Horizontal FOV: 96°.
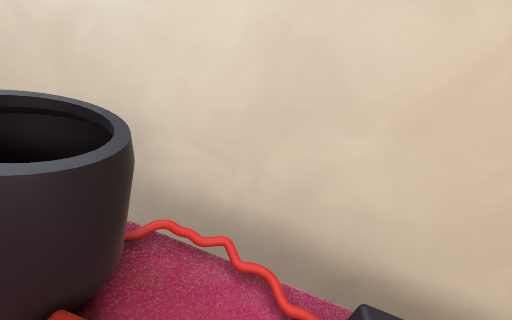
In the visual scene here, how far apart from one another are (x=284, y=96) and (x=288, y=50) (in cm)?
13.5

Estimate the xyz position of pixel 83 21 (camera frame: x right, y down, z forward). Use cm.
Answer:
(-57.7, -46.3, 77.3)

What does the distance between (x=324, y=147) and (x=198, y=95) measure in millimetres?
471

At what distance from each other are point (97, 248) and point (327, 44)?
71.5 centimetres

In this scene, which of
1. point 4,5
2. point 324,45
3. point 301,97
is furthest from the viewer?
point 4,5

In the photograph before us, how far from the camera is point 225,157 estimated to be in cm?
87.8

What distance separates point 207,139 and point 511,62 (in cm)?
91.4

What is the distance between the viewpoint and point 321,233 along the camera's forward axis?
93.6 cm

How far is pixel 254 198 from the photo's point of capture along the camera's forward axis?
0.927 m

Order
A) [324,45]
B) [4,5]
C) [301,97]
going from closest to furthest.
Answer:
[324,45], [301,97], [4,5]

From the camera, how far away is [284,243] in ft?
3.248

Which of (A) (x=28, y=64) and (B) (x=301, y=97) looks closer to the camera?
(B) (x=301, y=97)

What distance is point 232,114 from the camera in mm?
807

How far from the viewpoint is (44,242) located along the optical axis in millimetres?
222

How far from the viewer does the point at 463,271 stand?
887 mm

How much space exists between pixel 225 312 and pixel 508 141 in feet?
2.992

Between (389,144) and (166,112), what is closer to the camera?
(389,144)

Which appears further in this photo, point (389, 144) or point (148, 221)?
point (148, 221)

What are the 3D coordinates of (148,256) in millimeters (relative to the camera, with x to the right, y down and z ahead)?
(-186, 167, 400)

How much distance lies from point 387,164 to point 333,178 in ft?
0.591

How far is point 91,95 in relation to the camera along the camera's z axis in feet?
2.876

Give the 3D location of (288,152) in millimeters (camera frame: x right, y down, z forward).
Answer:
(116, -27, 825)

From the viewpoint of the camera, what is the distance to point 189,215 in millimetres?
1024
